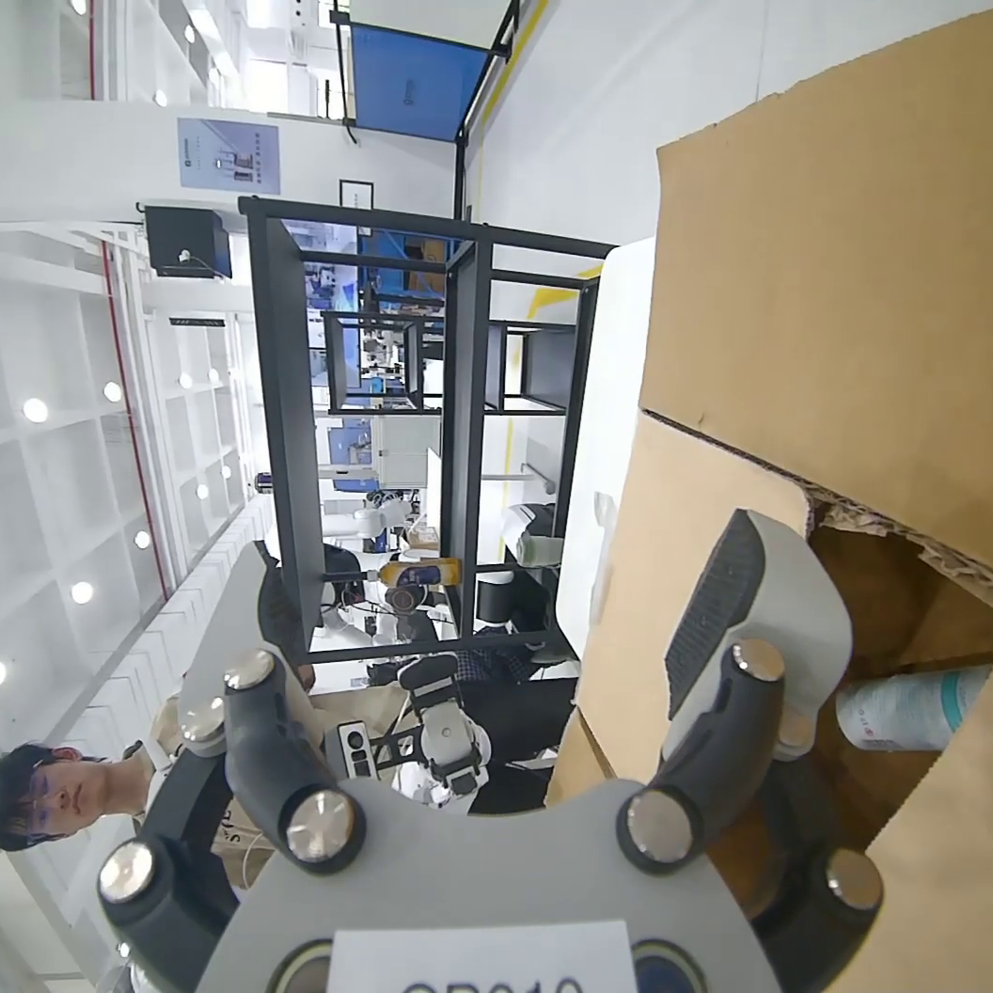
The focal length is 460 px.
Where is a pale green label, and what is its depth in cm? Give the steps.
Position in the image: (911, 706)
Endpoints: (913, 673), (922, 751)
Size in pixels = sqrt((922 - 913)^2 + (751 - 673)^2) = 79 px
Actual size ≈ 3.8 cm
Distance = focal length * actual size / size in pixels = 460 * 3.8 / 79 = 22.1 cm
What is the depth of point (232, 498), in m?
5.790
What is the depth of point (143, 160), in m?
3.158
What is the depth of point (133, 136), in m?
3.072
